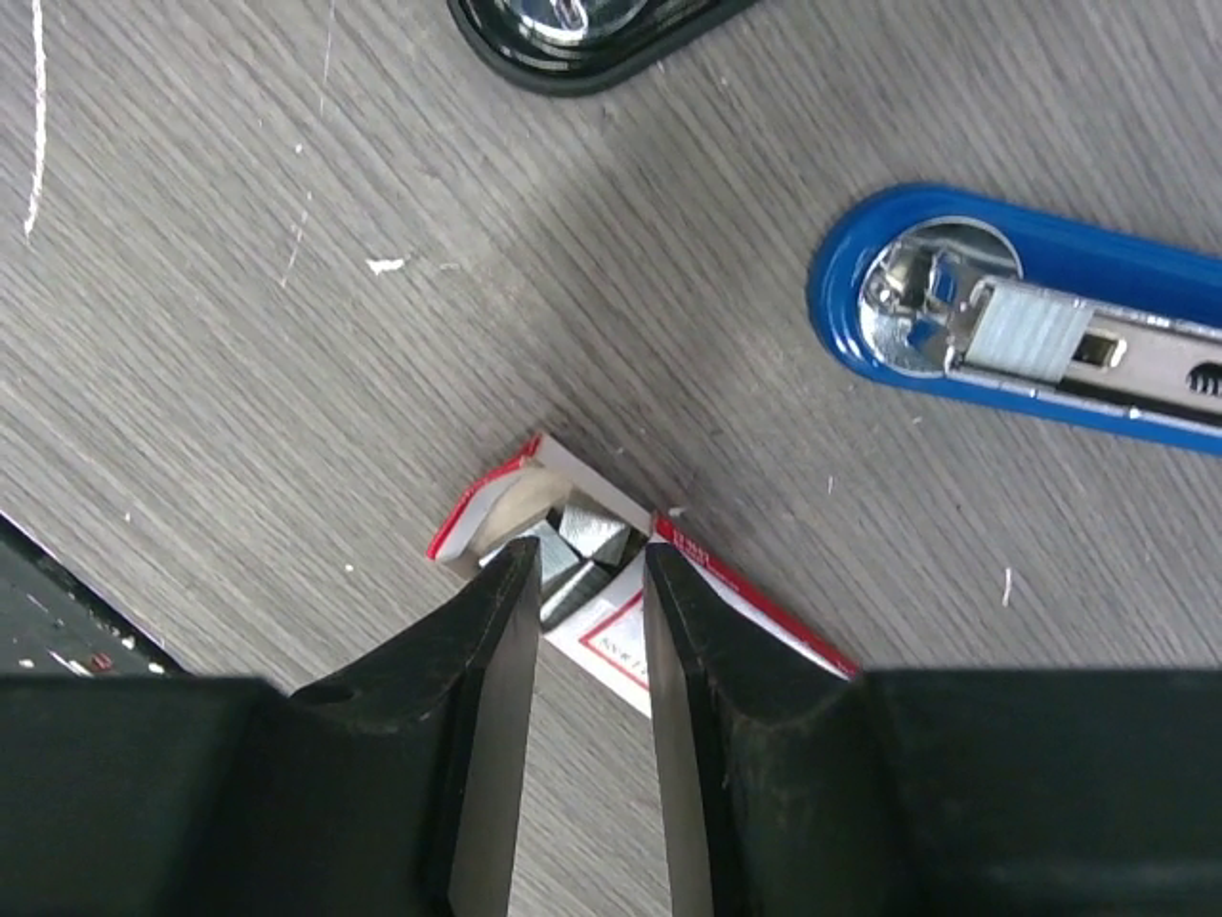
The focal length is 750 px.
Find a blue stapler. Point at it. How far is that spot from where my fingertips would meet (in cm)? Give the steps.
Where the fingertips would meet: pixel (589, 557), depth ~ 14.9 cm
Blue stapler: pixel (944, 291), depth ~ 12.0 cm
Ahead = object depth - fingertip depth = 12.0 - 14.9 = -2.9 cm
Right of the fingertips ~ 5.7 cm
Down from the fingertips ~ -4.6 cm
Distance = sqrt(ahead**2 + right**2 + down**2) = sqrt((-2.9)**2 + 5.7**2 + (-4.6)**2) = 7.9 cm
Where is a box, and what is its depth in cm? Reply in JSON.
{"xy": [527, 495], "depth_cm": 15.6}
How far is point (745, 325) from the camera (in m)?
0.147
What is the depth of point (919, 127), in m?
0.131
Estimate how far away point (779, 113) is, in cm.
13.2
